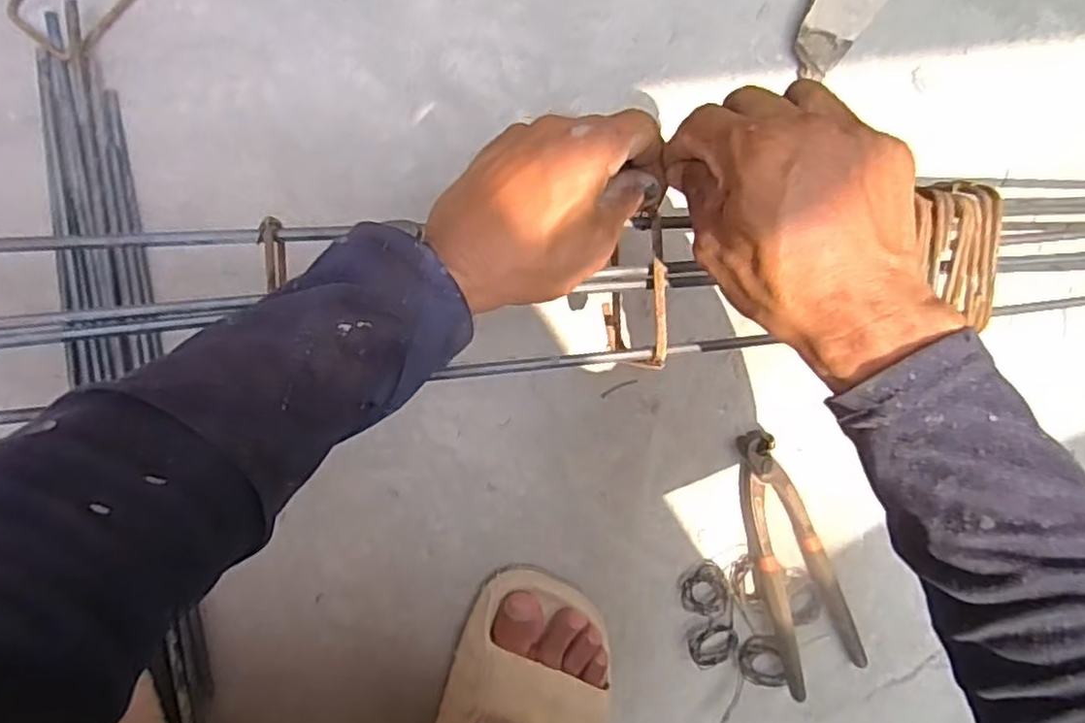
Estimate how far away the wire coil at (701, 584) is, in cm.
56.3
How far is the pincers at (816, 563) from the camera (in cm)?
55.7
